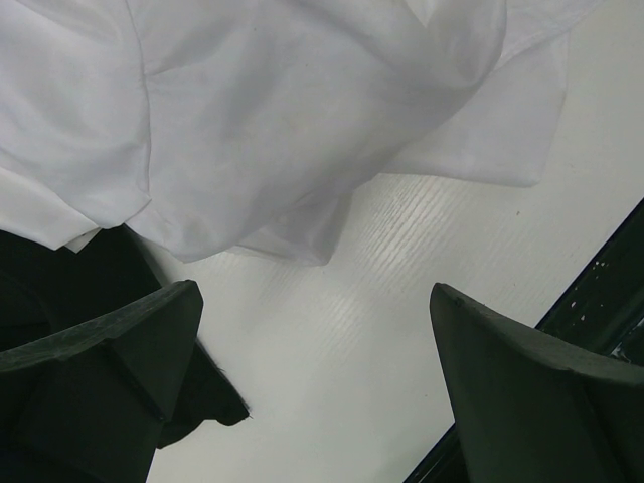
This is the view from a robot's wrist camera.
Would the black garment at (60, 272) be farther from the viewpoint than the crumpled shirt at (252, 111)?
yep
